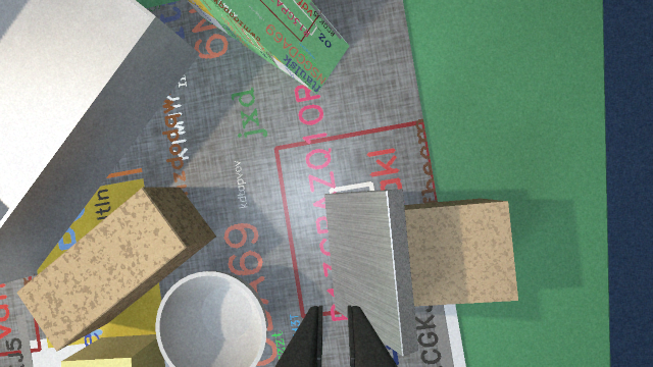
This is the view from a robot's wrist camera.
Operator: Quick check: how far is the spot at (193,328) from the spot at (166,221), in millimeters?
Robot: 94
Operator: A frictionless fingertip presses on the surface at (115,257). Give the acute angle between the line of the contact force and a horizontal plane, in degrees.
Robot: 90
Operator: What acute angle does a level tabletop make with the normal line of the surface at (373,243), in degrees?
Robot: 31
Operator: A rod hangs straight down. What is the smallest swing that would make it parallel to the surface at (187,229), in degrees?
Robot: 0
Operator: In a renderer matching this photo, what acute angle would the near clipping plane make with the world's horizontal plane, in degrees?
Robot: 6
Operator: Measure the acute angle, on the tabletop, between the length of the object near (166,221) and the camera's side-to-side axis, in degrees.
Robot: 38
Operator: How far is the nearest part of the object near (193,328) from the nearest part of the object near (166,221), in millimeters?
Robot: 13
